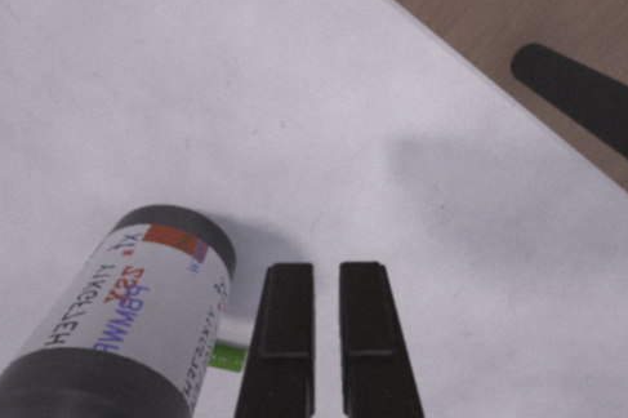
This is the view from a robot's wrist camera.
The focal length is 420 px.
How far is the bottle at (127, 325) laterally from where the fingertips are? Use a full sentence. Compared with the fingertips, the bottle at (127, 325) sits off to the side by 6.0 cm left.
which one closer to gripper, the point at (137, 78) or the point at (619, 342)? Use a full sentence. Of the point at (137, 78) and the point at (619, 342), the one the claw is nearest to is the point at (137, 78).
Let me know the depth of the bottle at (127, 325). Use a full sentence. The bottle at (127, 325) appears at a camera distance of 12.6 cm.
